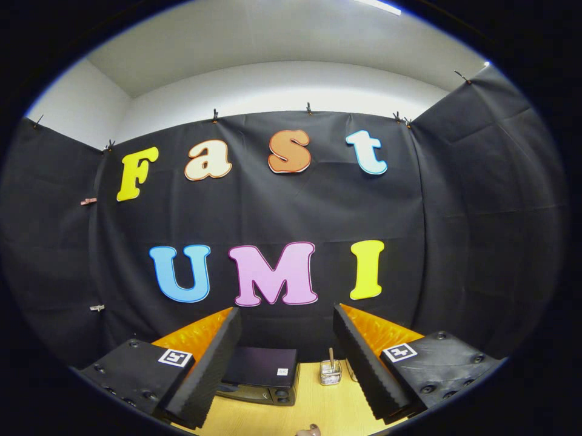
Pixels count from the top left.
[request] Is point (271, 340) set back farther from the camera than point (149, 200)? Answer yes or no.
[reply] no
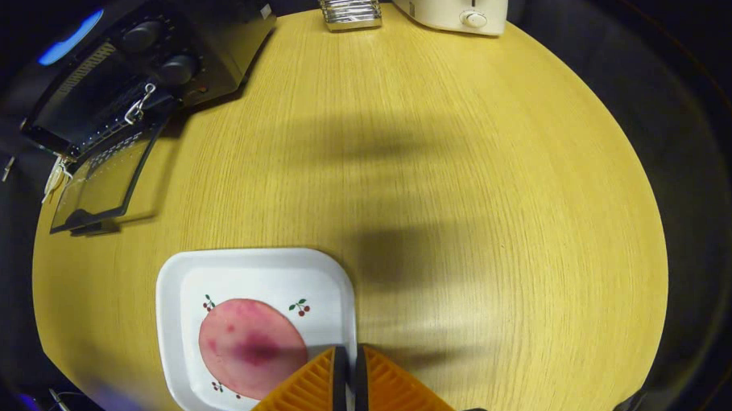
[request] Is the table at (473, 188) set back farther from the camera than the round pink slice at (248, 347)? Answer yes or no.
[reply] yes
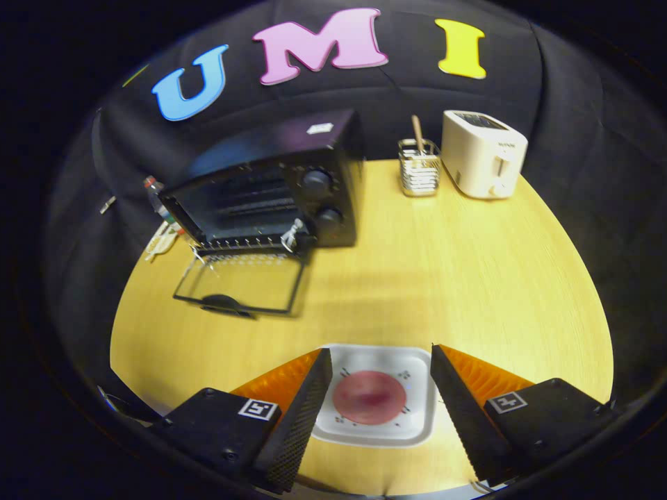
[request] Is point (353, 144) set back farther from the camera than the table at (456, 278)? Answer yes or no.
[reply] yes
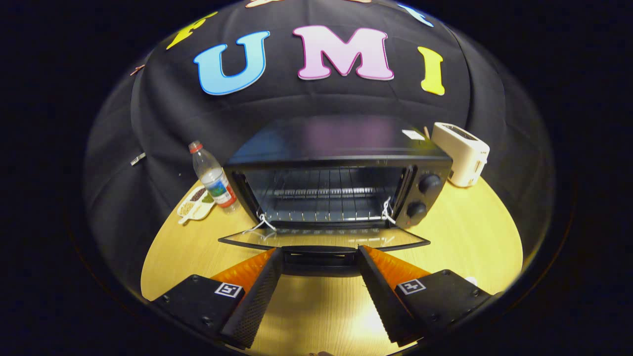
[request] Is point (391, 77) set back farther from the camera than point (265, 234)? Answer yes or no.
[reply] yes
